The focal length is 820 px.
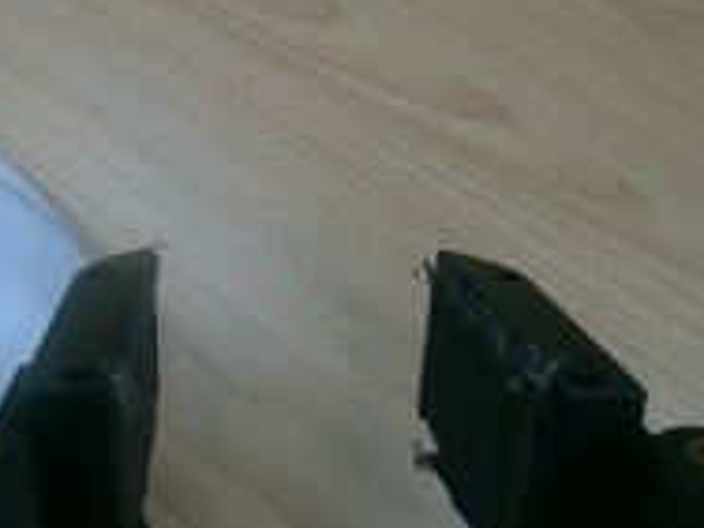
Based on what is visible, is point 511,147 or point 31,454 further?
point 511,147

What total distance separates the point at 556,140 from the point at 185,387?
0.109 m

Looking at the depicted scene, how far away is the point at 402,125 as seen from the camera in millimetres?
202

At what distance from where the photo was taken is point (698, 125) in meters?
0.219

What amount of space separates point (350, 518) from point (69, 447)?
96 mm

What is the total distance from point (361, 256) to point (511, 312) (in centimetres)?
9.7

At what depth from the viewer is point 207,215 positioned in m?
0.181

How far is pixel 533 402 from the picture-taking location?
0.255 feet

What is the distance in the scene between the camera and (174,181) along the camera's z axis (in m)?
0.183

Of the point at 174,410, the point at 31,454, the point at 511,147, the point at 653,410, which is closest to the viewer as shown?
the point at 31,454

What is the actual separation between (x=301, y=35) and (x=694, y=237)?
10.5 cm

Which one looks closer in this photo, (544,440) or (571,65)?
(544,440)

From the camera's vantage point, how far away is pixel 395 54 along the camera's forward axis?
0.694ft

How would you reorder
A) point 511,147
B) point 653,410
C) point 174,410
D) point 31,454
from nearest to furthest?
point 31,454 → point 174,410 → point 653,410 → point 511,147

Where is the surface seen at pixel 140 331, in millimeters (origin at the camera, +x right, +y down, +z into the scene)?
(-23, 7, 86)

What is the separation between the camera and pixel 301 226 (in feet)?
0.604

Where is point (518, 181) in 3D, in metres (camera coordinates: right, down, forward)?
(0.038, -0.019, 0.201)

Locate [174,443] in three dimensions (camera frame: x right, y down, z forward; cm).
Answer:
(-3.5, 3.6, 15.7)

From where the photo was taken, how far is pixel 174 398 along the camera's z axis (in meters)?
0.161

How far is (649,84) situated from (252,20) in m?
0.102

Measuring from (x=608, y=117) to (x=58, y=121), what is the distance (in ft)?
0.441

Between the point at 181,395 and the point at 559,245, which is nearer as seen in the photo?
the point at 181,395

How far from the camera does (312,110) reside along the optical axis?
19.9 centimetres
